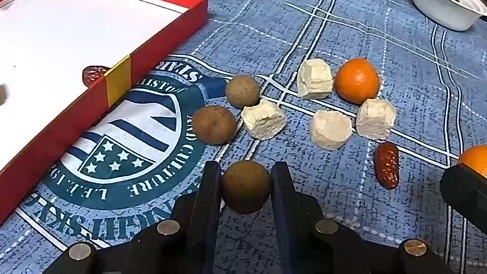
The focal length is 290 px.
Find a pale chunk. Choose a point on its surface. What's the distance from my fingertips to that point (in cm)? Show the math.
Where the fingertips would meet: pixel (239, 173), depth ≈ 13.1 cm
Pale chunk: pixel (265, 119), depth ≈ 17.0 cm
Ahead = object depth - fingertip depth = 17.0 - 13.1 = 3.9 cm
Right of the fingertips ≈ 1.5 cm
Down from the fingertips ≈ -2.2 cm
Total distance = √(ahead² + right² + down²) = √(3.9² + 1.5² + (-2.2)²) = 4.7 cm
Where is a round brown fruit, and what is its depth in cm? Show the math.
Pixel: (241, 91)
Opposite edges: (225, 92), (259, 92)
Size in the image = 259 - 225 = 34 px
Actual size ≈ 2.2 cm
Distance from the camera = focal length × actual size / size in the image = 290 × 2.2 / 34 = 18.8 cm
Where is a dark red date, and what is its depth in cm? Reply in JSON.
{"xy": [386, 153], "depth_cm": 16.5}
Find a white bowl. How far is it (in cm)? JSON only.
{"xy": [454, 14], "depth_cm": 31.9}
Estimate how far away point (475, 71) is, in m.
0.270
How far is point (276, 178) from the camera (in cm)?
10.8
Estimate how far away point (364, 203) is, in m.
0.152
